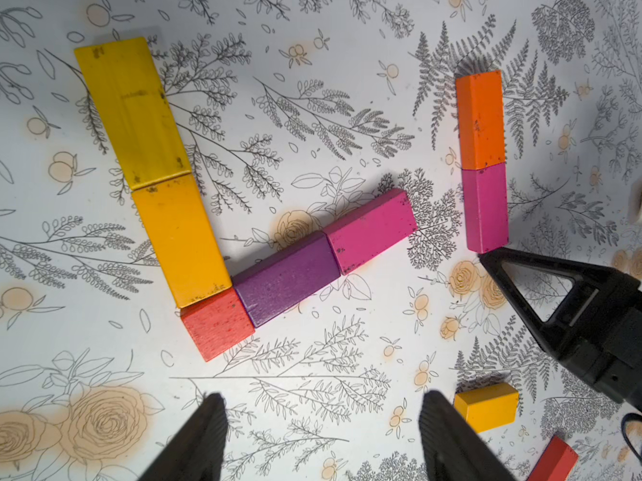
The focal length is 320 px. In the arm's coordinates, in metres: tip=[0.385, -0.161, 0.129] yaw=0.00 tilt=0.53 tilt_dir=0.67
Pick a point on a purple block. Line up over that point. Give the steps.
Purple block: at (278, 281)
Going straight down, the gripper lands at: (249, 296)
Gap right in the image ≈ 0.017 m
Gap up in the image ≈ 0.005 m
Image right, in the arm's axes = (cos(yaw), sin(yaw)) = (cos(0.00), sin(0.00)) = (1.000, 0.000)
Image up, in the arm's axes = (-sin(yaw), cos(yaw)) = (0.000, 1.000)
Move = gap right × image right + gap up × image up = 0.017 × (1.000, 0.000) + 0.005 × (0.000, 1.000) = (0.017, 0.005) m
Goal = tip + move = (0.385, -0.161) + (0.017, 0.005) = (0.402, -0.156) m
Distance to move = √(0.017² + 0.005²) = 0.018 m
Lined up to begin with (within 0.02 m)? 0.018 < 0.02, so yes
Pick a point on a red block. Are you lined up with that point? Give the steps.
Red block: at (556, 463)
Going straight down, the gripper lands at: (249, 296)
Gap right in the image ≈ 0.308 m
Gap up in the image ≈ -0.218 m
Image right, in the arm's axes = (cos(yaw), sin(yaw)) = (cos(0.00), sin(0.00)) = (1.000, 0.000)
Image up, in the arm's axes = (-sin(yaw), cos(yaw)) = (0.000, 1.000)
Move = gap right × image right + gap up × image up = 0.308 × (1.000, 0.000) + (-0.218) × (0.000, 1.000) = (0.308, -0.218) m
Goal = tip + move = (0.385, -0.161) + (0.308, -0.218) = (0.693, -0.379) m
Distance to move = √(0.308² + (-0.218)²) = 0.377 m
Lined up (within 0.02 m)? 0.377 ≥ 0.02, so no
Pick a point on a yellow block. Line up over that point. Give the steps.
Yellow block: at (118, 66)
Going straight down, the gripper lands at: (249, 296)
Gap right in the image ≈ -0.054 m
Gap up in the image ≈ 0.107 m
Image right, in the arm's axes = (cos(yaw), sin(yaw)) = (cos(0.00), sin(0.00)) = (1.000, 0.000)
Image up, in the arm's axes = (-sin(yaw), cos(yaw)) = (0.000, 1.000)
Move = gap right × image right + gap up × image up = -0.054 × (1.000, 0.000) + 0.107 × (0.000, 1.000) = (-0.054, 0.107) m
Goal = tip + move = (0.385, -0.161) + (-0.054, 0.107) = (0.331, -0.054) m
Distance to move = √((-0.054)² + 0.107²) = 0.120 m
Lined up to begin with (within 0.02 m)? 0.120 ≥ 0.02, so no
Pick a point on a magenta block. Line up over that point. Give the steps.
Magenta block: at (483, 182)
Going straight down, the gripper lands at: (249, 296)
Gap right in the image ≈ 0.169 m
Gap up in the image ≈ 0.056 m
Image right, in the arm's axes = (cos(yaw), sin(yaw)) = (cos(0.00), sin(0.00)) = (1.000, 0.000)
Image up, in the arm's axes = (-sin(yaw), cos(yaw)) = (0.000, 1.000)
Move = gap right × image right + gap up × image up = 0.169 × (1.000, 0.000) + 0.056 × (0.000, 1.000) = (0.169, 0.056) m
Goal = tip + move = (0.385, -0.161) + (0.169, 0.056) = (0.554, -0.105) m
Distance to move = √(0.169² + 0.056²) = 0.178 m
Lined up to begin with (within 0.02 m)? 0.178 ≥ 0.02, so no
